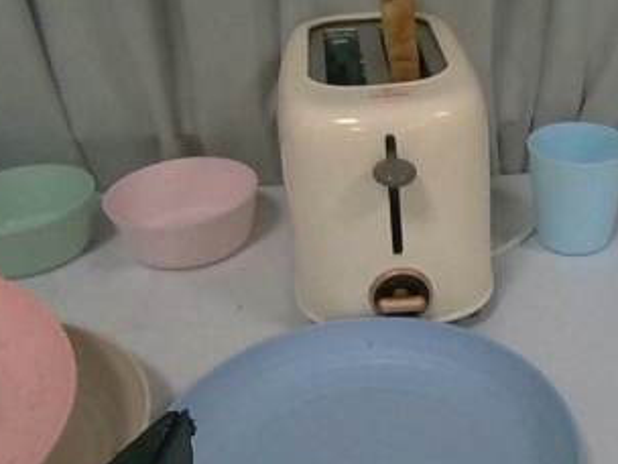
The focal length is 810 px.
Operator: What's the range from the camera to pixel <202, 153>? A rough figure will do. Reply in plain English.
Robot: Looks like 74 centimeters.
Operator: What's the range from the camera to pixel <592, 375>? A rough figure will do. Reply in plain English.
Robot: Looks like 49 centimeters.
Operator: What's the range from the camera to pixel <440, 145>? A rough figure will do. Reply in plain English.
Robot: Looks like 47 centimeters.
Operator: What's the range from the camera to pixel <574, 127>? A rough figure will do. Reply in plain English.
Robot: Looks like 62 centimeters.
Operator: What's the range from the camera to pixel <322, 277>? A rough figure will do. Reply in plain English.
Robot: Looks like 52 centimeters.
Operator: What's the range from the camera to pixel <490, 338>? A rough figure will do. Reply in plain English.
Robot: Looks like 53 centimeters.
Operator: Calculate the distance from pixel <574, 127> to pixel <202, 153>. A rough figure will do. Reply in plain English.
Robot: Straight line: 32 centimeters.
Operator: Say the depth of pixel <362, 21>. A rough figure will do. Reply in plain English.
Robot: 63 centimeters or so.
